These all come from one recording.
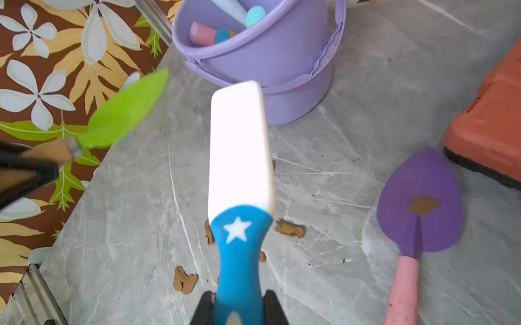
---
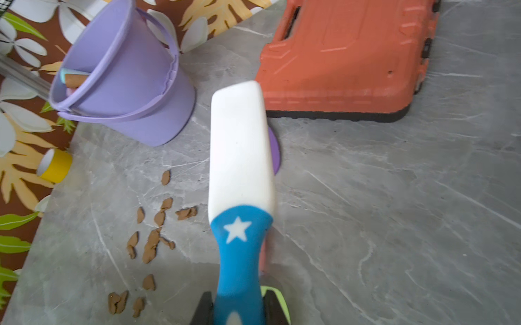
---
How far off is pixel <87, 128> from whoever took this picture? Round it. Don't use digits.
Sixty-nine centimetres.
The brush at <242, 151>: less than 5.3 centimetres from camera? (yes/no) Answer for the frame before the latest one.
No.
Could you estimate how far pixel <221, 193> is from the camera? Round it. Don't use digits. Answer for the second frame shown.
Eleven centimetres.
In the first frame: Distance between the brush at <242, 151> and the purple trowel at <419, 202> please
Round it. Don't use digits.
Twenty-four centimetres.
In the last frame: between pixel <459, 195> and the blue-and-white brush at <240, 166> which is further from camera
Pixel <459, 195>.
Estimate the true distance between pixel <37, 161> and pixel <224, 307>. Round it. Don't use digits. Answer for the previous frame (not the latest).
Twenty centimetres.
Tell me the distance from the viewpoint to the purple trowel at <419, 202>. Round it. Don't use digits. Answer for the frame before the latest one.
Twenty-seven centimetres.
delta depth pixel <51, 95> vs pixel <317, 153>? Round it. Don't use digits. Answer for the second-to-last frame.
Seventeen centimetres.
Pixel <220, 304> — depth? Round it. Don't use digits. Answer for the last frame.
Eight centimetres.
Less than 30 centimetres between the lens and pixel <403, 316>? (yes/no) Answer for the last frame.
Yes.
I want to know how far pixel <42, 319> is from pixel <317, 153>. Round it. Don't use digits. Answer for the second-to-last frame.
Sixty-three centimetres.
